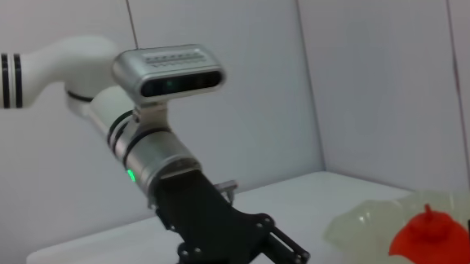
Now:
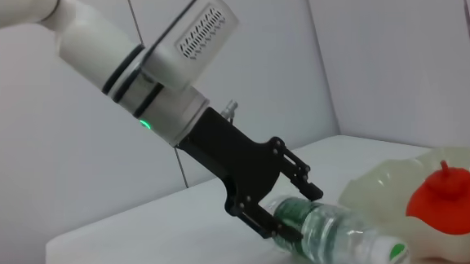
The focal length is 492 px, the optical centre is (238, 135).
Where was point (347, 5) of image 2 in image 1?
[340, 47]
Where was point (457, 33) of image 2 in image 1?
[444, 83]
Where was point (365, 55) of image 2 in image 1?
[354, 97]
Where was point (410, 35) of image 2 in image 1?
[398, 81]
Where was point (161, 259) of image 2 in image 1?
out of view
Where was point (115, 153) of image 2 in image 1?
[102, 172]
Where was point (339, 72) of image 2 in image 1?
[328, 110]
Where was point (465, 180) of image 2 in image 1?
[447, 224]
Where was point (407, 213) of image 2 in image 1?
[391, 252]
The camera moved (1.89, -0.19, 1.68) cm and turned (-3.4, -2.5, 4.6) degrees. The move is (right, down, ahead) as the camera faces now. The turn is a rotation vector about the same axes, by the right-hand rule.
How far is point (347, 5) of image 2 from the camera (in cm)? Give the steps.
Same point in image 1: (340, 47)
Lens distortion: small
Corrected for the turn = (340, 47) rotated by (3.4, 2.5, -4.6) degrees = (355, 7)
Shift in x = 355 - 347 = 8 px, too small to triangulate
Estimated depth ≈ 85.8 cm
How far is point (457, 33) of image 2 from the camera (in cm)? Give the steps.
Same point in image 1: (444, 83)
Lens distortion: small
Corrected for the turn = (444, 83) rotated by (3.4, 2.5, -4.6) degrees = (466, 34)
Shift in x = 466 - 457 = 9 px, too small to triangulate
Estimated depth ≈ 65.6 cm
